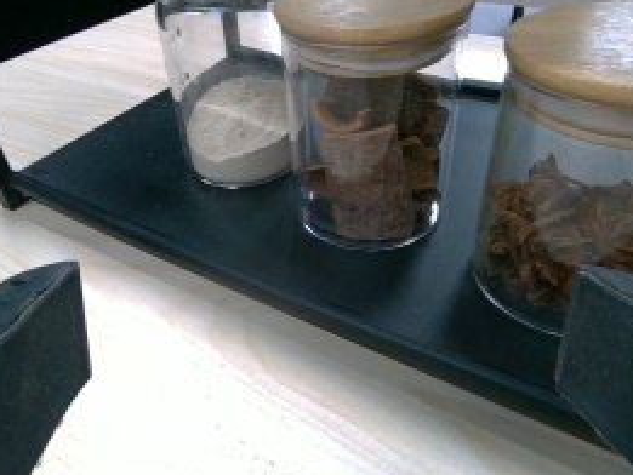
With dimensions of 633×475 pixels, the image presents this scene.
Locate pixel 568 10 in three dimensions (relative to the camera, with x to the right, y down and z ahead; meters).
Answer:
(0.075, -0.068, 0.166)

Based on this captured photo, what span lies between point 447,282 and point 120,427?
12.5 cm

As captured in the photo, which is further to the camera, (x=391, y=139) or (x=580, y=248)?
(x=391, y=139)

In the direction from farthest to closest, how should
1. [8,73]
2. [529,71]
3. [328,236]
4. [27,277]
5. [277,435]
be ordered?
[8,73] → [328,236] → [277,435] → [529,71] → [27,277]

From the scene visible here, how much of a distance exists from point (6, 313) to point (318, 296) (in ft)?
0.455

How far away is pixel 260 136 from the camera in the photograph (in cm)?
23.6

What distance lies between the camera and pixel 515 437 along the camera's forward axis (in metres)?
0.160

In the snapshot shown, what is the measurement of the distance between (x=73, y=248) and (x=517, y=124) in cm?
19.1

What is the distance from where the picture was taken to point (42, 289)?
69 mm

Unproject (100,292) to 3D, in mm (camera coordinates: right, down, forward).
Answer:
(-90, 23, 213)

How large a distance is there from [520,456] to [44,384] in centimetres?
13.6

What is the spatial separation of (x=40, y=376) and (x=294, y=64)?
5.64 inches

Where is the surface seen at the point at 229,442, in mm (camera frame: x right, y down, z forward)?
(-27, 63, 160)

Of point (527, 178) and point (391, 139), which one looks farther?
point (391, 139)

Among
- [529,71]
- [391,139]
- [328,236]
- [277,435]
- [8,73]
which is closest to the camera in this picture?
[529,71]

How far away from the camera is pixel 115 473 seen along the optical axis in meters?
0.151

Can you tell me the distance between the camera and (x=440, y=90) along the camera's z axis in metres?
0.182

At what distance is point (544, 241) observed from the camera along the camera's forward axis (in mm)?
164

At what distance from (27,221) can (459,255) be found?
0.206 m

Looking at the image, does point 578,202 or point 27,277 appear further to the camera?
point 578,202

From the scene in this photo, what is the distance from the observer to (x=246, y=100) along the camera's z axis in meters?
0.223

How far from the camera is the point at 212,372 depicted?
18.0cm

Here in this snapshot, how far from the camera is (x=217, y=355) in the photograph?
18.6cm
